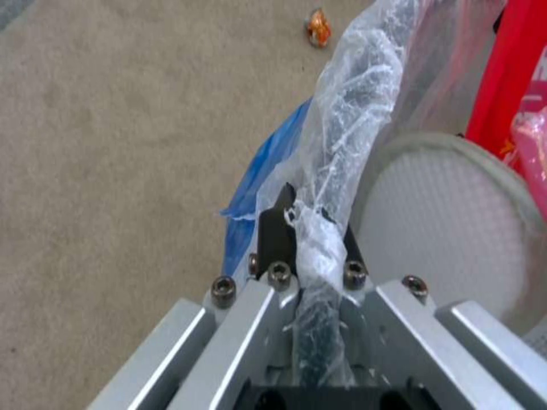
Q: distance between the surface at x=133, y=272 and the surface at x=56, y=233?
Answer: 12.4 cm
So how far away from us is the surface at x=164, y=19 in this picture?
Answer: 63.9 cm
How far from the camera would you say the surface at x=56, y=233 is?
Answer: 41.7 cm
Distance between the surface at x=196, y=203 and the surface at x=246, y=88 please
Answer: 23.4 cm
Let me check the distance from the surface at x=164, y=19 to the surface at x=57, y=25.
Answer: 21.3 cm
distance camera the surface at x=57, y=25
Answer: 57.2 cm
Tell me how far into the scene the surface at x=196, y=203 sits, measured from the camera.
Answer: 48.6 cm
